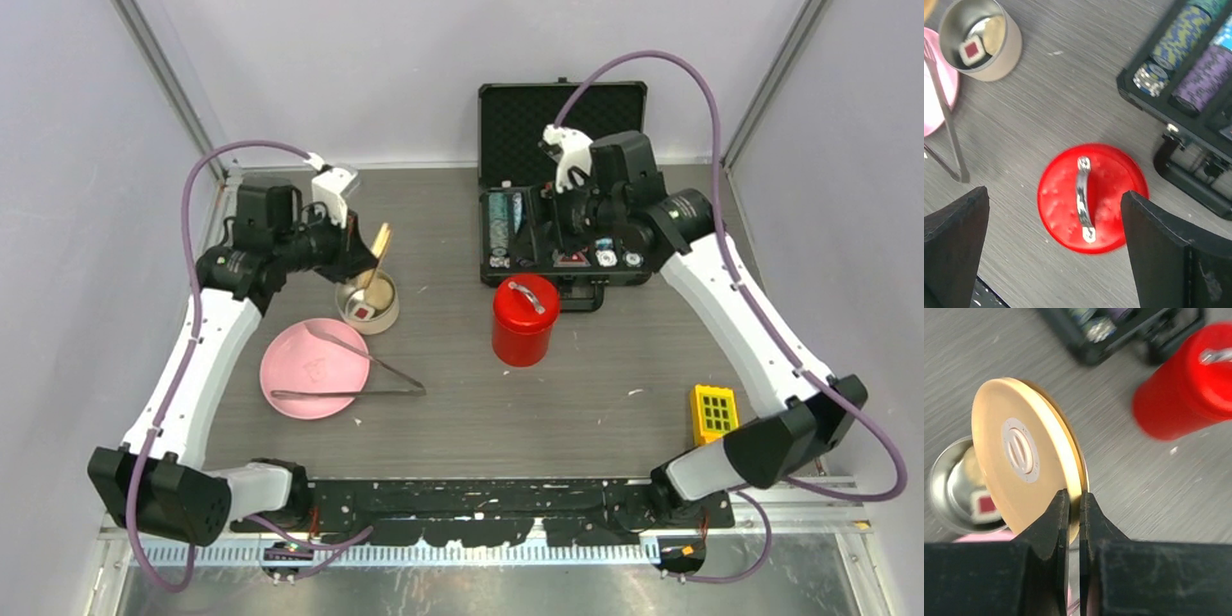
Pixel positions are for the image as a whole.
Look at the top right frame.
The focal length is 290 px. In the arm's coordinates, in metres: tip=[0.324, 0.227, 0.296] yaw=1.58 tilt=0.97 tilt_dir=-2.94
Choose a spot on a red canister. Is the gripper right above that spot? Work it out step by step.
Red canister: at (1092, 198)
Where the gripper would land: (1089, 190)
Error right in the image ≈ 0.001 m
Error up in the image ≈ -0.007 m
Image right, in the arm's axes = (cos(yaw), sin(yaw)) = (cos(1.58), sin(1.58)) = (-0.009, 1.000)
Image up, in the arm's axes = (-sin(yaw), cos(yaw)) = (-1.000, -0.009)
Move = error right * image right + error up * image up = 0.001 * (-0.009, 1.000) + (-0.007) * (-1.000, -0.009) = (0.007, 0.001) m
New position = tip + move = (0.324, 0.227) + (0.007, 0.001) = (0.331, 0.228) m
Distance to move = sqrt(0.007^2 + 0.001^2) = 0.007 m
Lined up (within 0.02 m)? 0.007 < 0.02, so yes
